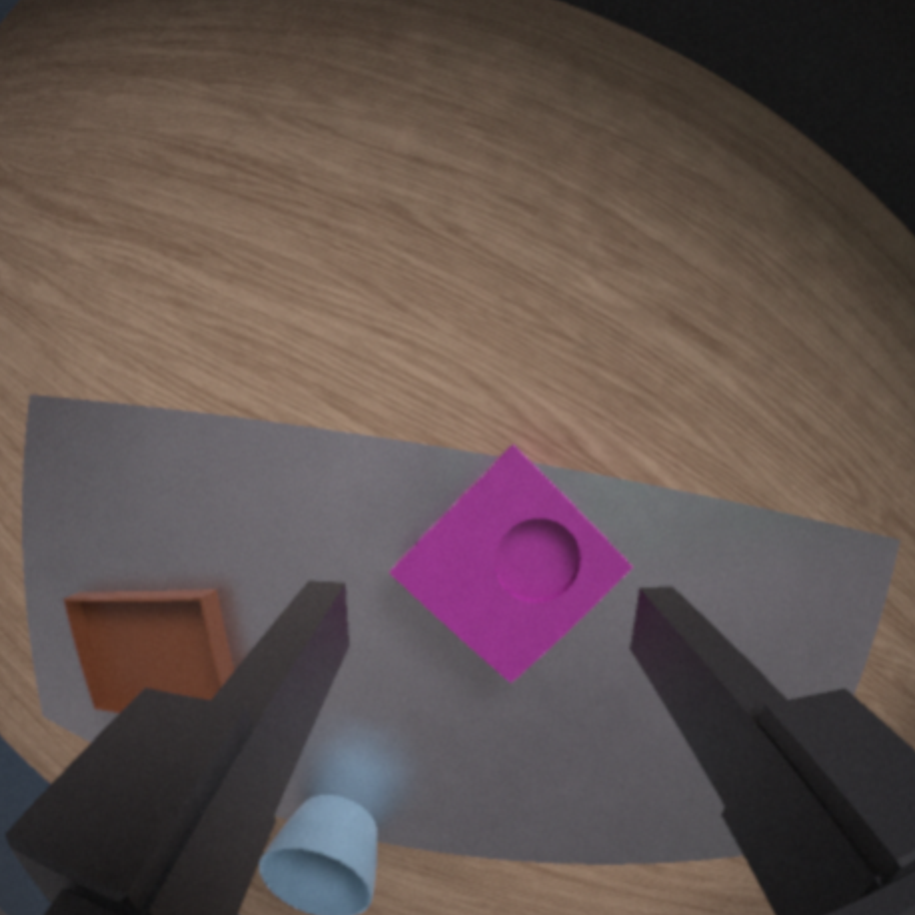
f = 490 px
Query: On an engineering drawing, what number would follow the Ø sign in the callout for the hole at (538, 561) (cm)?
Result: roughly 4 cm
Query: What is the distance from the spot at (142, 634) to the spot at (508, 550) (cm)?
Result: roughly 24 cm
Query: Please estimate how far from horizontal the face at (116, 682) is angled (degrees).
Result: roughly 0°
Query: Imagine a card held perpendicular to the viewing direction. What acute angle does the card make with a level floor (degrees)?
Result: roughly 2°
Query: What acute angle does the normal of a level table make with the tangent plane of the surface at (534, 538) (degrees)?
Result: roughly 90°
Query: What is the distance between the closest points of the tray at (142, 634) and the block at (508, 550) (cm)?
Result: roughly 11 cm
